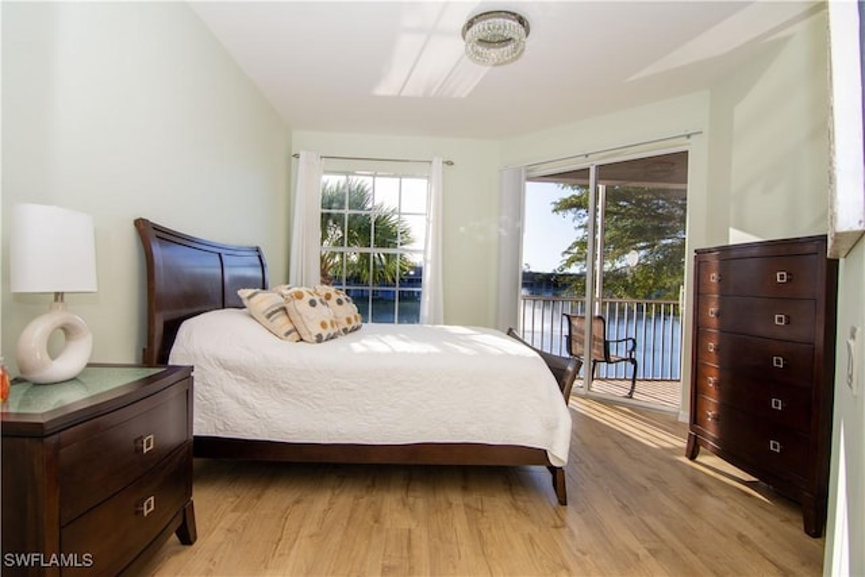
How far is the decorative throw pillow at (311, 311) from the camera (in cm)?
221.1
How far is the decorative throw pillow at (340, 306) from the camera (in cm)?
261.1
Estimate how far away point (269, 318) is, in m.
2.161
